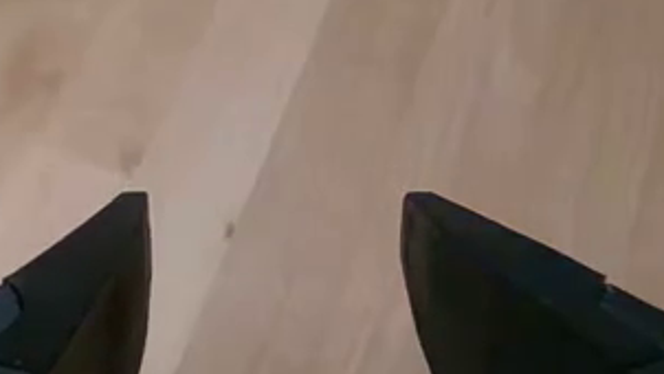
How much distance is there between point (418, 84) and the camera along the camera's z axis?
30.5 centimetres

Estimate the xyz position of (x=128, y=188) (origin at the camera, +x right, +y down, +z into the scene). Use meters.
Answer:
(-0.083, 0.001, 0.282)

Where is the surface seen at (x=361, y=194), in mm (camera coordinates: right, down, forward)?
(10, 3, 291)

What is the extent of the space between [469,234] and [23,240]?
0.228m

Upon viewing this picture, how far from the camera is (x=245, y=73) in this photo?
0.299 meters

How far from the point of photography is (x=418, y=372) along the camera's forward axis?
0.906 feet

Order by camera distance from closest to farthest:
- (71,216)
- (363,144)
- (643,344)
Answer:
1. (643,344)
2. (71,216)
3. (363,144)

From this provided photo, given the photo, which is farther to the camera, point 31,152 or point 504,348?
point 31,152

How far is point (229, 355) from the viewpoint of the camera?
0.886ft

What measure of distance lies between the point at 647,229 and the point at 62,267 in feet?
0.875

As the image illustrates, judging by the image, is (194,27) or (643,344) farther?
(194,27)

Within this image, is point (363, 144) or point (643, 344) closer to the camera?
point (643, 344)

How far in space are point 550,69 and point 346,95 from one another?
86mm

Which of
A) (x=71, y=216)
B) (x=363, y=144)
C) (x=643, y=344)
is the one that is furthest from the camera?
(x=363, y=144)

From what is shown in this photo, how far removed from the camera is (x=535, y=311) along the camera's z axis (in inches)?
2.93

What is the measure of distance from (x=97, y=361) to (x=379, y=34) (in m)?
0.253

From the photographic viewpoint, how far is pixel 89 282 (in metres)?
0.074

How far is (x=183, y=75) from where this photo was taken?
0.972ft

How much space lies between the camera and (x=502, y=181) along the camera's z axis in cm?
29.8

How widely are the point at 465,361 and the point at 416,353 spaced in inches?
7.55

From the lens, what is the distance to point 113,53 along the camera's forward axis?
296mm

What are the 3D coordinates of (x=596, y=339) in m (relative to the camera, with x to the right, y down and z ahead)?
(0.023, 0.013, 0.069)

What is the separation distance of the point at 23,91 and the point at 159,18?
0.067 metres
